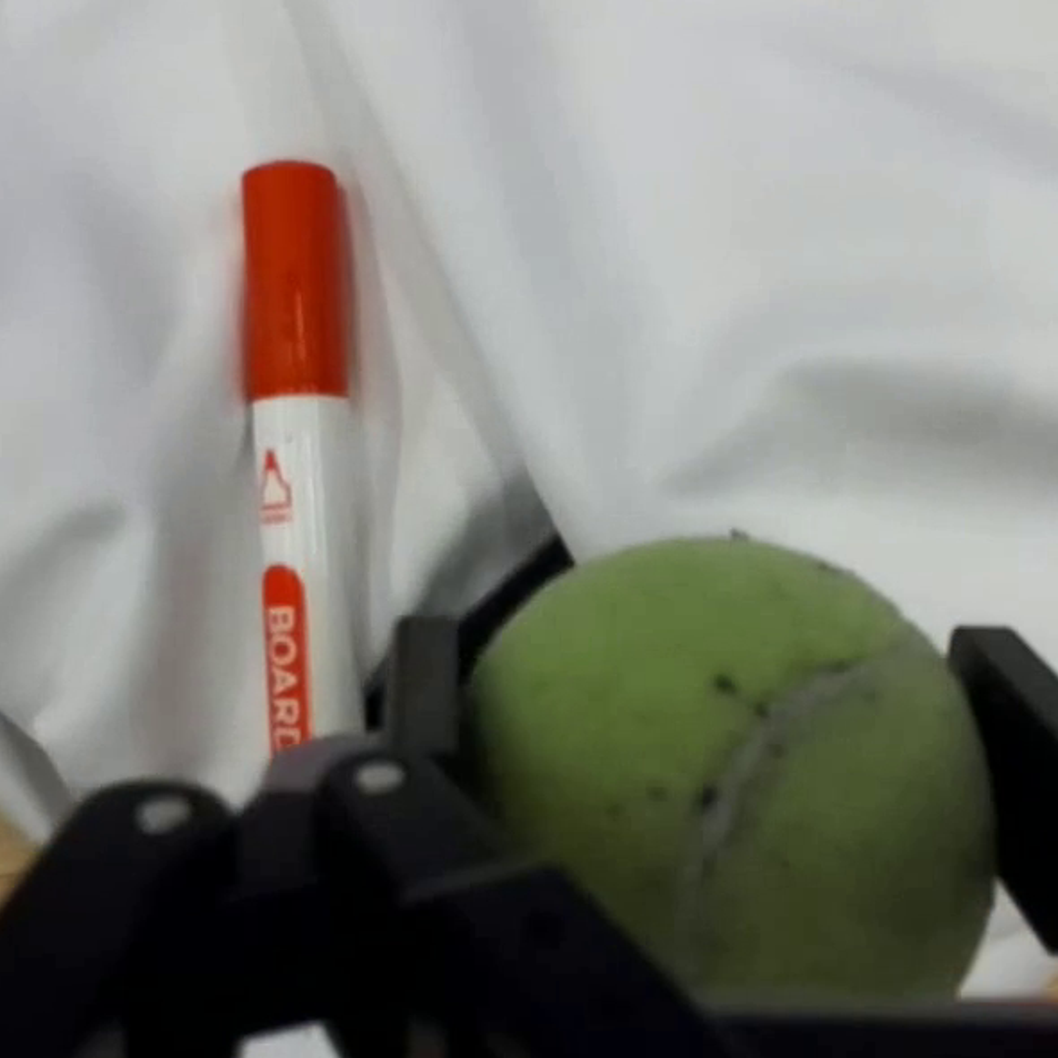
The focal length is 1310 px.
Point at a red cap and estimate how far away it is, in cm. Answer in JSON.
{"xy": [294, 284], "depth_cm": 20.7}
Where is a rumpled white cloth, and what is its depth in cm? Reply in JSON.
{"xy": [1031, 273], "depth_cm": 20.0}
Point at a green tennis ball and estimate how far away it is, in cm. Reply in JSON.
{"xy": [743, 793], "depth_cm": 13.0}
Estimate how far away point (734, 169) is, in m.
0.204
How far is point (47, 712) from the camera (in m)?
0.204
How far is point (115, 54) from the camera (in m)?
0.211
